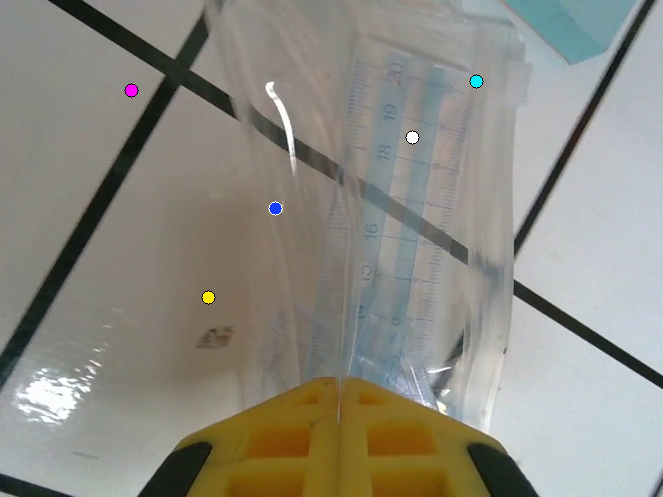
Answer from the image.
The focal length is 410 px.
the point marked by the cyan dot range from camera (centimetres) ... 11.0
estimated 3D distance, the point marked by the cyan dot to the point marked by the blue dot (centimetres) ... 6.4
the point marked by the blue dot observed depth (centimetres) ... 10.0
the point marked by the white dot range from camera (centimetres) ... 10.7
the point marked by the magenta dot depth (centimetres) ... 9.0
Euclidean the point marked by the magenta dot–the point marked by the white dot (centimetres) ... 6.8
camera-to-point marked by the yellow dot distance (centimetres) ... 9.9
